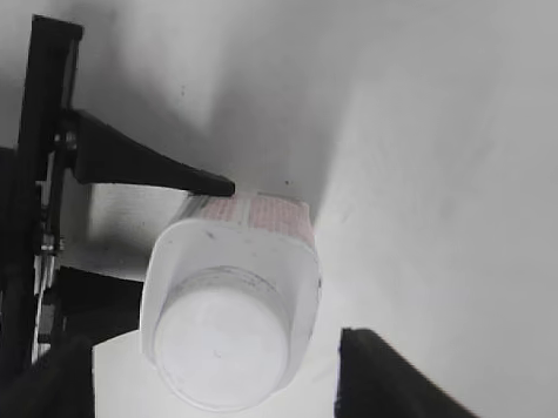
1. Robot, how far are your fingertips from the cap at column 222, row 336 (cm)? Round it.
About 4cm from the cap at column 222, row 336.
